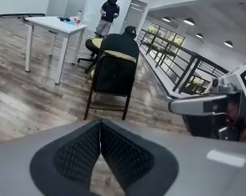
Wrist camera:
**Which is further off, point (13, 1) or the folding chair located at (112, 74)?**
Point (13, 1) is more distant.

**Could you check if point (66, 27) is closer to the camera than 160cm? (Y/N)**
Y.

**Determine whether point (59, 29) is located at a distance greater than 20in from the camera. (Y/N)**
Y.

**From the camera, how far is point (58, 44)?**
Roughly 248.3cm from the viewpoint.

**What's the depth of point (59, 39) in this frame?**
It's roughly 277.9cm from the lens.

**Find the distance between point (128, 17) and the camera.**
530.0cm from the camera.

